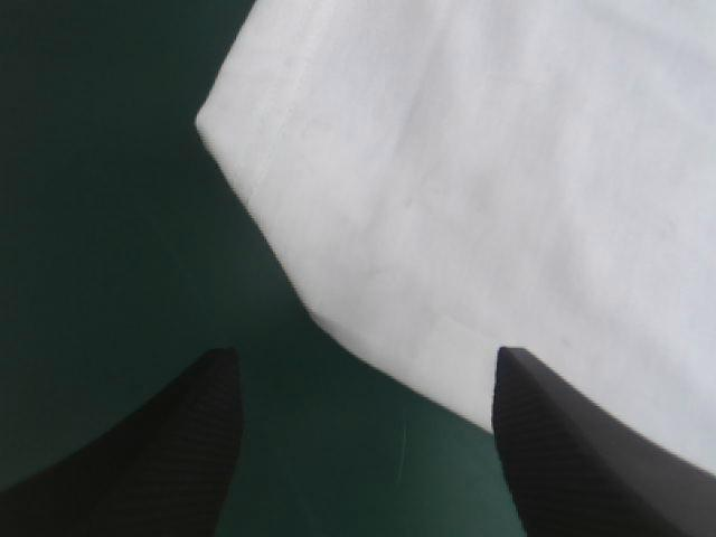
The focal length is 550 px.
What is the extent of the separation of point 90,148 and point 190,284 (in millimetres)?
51

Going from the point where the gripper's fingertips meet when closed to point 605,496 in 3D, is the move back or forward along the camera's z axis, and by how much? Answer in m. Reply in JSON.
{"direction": "back", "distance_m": 0.051}

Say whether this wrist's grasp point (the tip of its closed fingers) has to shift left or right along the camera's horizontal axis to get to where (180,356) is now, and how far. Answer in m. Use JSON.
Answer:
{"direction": "left", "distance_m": 0.054}

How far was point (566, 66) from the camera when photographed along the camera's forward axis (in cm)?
16.2

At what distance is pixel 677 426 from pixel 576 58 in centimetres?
10.9

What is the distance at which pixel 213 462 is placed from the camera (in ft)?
0.338

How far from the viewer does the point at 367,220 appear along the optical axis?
164mm

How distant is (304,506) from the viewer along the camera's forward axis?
16.4cm

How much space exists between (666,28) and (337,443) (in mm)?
154

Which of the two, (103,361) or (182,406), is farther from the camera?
(103,361)

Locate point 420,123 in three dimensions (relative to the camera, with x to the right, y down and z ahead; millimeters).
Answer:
(19, -35, 163)

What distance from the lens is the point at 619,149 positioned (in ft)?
0.529

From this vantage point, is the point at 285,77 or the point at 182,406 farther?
the point at 285,77

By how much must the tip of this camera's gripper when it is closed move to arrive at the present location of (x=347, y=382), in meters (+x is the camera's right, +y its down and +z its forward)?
(-0.004, 0.010, 0.042)

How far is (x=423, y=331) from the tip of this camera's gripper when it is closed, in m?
0.045

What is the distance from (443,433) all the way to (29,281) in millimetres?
130

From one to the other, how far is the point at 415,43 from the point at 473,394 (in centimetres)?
10.4

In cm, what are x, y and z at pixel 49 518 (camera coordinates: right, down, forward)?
(-3.4, 3.1, 6.2)

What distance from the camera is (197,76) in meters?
0.166

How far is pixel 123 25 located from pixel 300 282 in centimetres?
9.3

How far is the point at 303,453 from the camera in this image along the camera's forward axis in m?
0.165

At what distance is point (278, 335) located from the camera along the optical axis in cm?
16.5

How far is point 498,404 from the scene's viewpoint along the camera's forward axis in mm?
117

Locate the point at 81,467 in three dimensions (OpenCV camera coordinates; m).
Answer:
(-0.037, 0.030, 0.075)

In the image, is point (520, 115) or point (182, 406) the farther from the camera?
point (520, 115)
